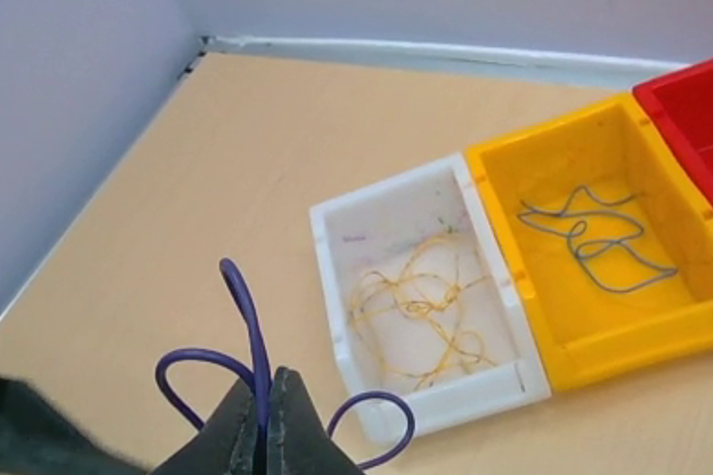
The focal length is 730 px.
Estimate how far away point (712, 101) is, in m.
0.487
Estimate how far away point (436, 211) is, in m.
0.548
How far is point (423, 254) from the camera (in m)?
0.573
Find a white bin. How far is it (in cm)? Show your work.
Location: (425, 216)
Endpoints: (379, 183), (459, 422)
Span in the image = sqrt((459 - 379)**2 + (422 - 183)**2) = 252 px
Physical span ~ 18.1 cm
Distance = focal length * physical span / span in the image = 730 * 18.1 / 252 = 52.4 cm
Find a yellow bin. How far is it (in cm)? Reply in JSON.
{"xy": [618, 254], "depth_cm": 50.5}
